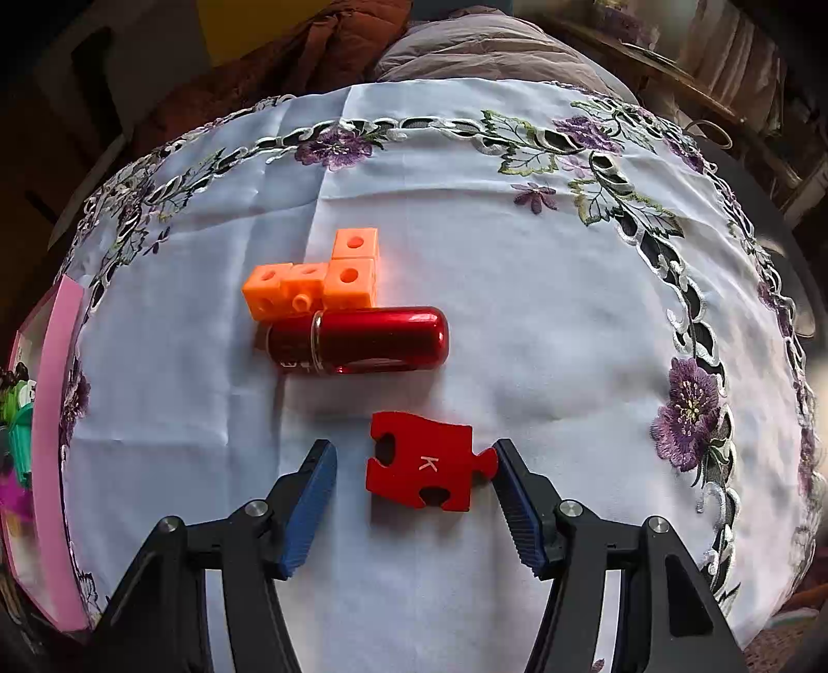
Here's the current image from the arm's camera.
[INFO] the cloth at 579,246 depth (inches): 5.9
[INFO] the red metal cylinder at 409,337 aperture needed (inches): 0.9
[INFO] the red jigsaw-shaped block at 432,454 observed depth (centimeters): 10.4
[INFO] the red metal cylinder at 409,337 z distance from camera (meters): 0.116
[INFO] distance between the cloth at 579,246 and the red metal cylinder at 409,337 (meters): 0.114
